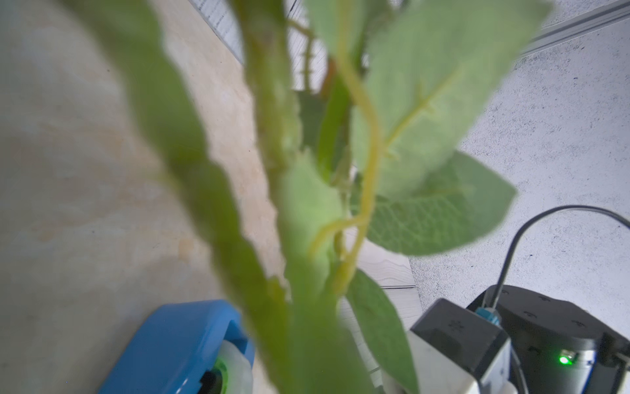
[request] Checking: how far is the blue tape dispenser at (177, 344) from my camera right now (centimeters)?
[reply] 11.2
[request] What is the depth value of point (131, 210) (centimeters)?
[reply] 13.7
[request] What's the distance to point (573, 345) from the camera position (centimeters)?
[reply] 11.0
